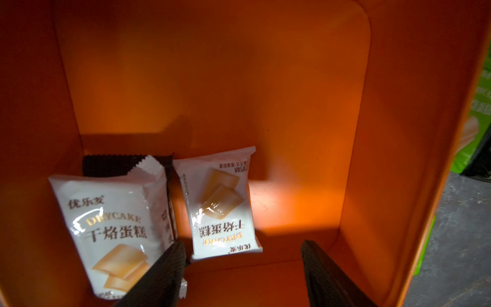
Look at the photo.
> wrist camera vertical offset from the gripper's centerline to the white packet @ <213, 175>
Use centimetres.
up by 3
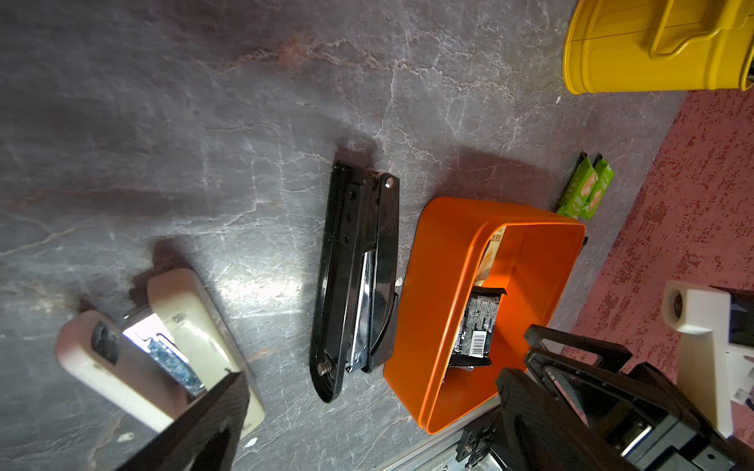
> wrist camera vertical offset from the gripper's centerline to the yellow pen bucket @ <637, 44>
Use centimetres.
up by 12
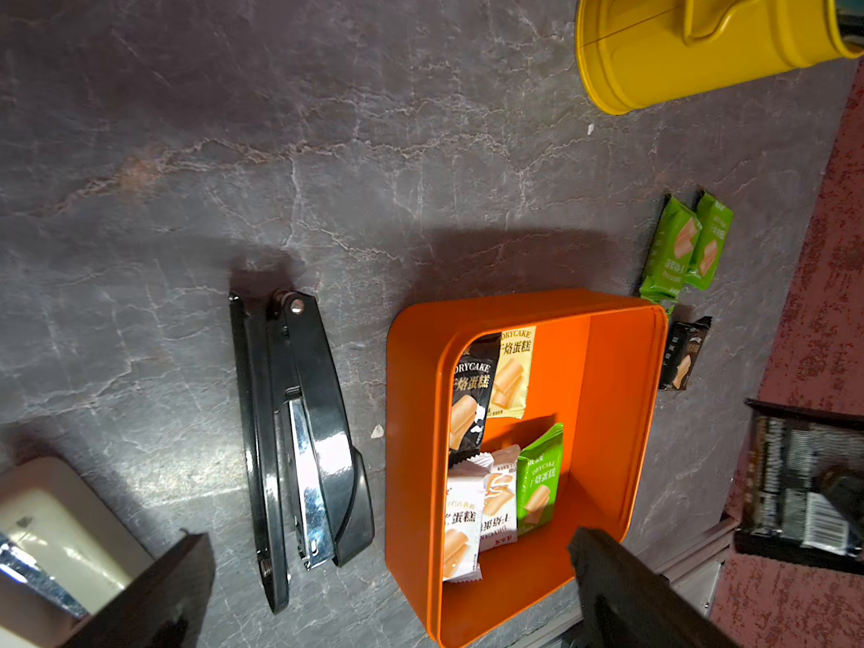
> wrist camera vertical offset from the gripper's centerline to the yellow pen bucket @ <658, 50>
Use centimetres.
up by 12
